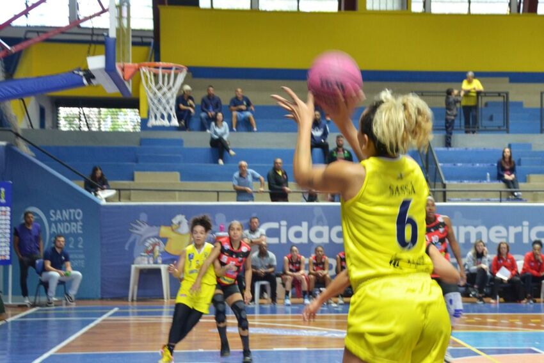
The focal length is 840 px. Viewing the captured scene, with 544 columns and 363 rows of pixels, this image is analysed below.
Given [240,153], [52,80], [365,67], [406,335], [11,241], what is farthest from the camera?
[365,67]

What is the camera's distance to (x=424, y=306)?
3.62 meters

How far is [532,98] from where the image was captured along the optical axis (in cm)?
2544

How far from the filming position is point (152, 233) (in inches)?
709

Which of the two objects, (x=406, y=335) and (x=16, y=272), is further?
(x=16, y=272)

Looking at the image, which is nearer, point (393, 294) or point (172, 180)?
point (393, 294)

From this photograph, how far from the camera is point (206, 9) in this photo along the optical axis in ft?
84.0

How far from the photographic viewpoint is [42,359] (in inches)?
391

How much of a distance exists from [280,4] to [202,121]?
24.1 ft

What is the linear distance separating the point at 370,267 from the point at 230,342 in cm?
820

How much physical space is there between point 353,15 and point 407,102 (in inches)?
910

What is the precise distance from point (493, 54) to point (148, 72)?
14.3m

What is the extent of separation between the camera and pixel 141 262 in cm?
1783

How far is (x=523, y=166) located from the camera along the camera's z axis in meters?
21.2

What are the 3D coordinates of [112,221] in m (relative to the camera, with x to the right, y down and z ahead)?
(-3.40, 0.86, 17.91)

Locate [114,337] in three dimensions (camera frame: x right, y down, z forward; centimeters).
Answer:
(-224, 222, 1197)

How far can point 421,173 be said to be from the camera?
395cm

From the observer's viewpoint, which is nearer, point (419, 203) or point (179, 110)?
point (419, 203)

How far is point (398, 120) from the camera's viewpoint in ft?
11.8

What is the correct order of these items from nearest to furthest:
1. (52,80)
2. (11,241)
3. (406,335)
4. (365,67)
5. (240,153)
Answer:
(406,335), (52,80), (11,241), (240,153), (365,67)

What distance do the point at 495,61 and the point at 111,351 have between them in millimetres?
19283

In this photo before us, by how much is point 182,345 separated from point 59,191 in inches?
298

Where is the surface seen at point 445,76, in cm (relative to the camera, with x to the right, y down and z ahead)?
(538, -326, 2606)
